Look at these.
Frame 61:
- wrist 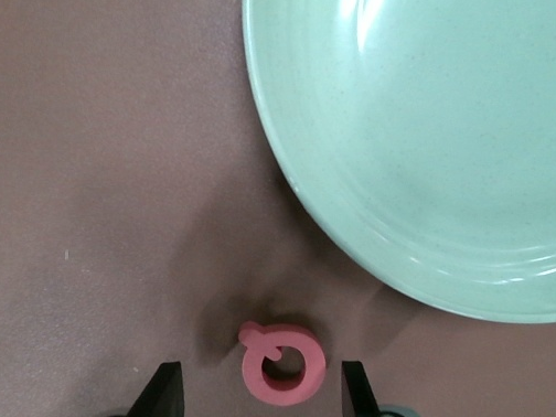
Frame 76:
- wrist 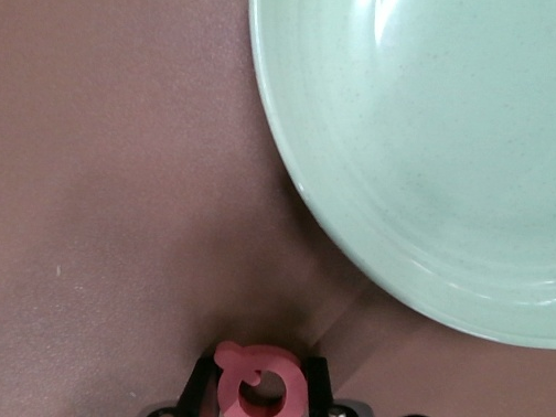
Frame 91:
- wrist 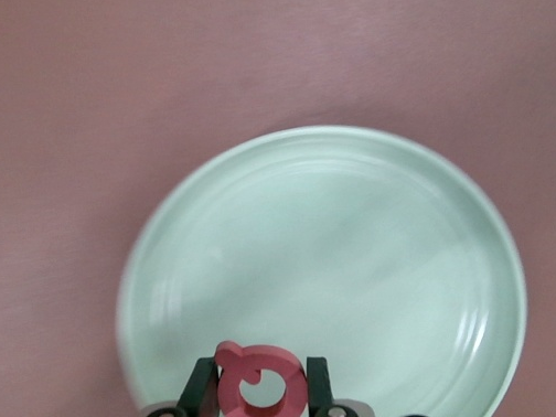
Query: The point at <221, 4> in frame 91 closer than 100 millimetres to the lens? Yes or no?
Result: No
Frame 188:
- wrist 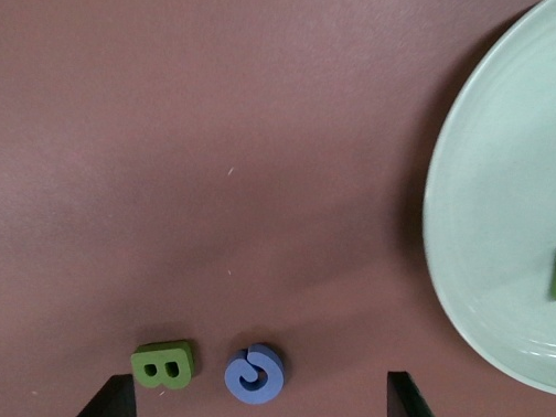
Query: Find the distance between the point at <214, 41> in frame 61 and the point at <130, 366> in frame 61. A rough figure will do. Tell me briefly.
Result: Around 128 millimetres, point to point.
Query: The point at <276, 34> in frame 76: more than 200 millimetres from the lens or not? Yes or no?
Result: No
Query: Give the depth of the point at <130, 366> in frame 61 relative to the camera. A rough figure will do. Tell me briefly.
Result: It's about 169 millimetres away.
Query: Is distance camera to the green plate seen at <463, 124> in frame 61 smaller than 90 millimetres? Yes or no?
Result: No
